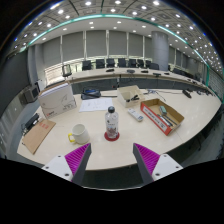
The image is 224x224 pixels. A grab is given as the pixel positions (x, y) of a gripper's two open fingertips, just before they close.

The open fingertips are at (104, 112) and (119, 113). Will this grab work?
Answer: Yes

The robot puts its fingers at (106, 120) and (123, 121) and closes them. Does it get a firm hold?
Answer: No

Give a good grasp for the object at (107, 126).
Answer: [[103, 113], [119, 114]]

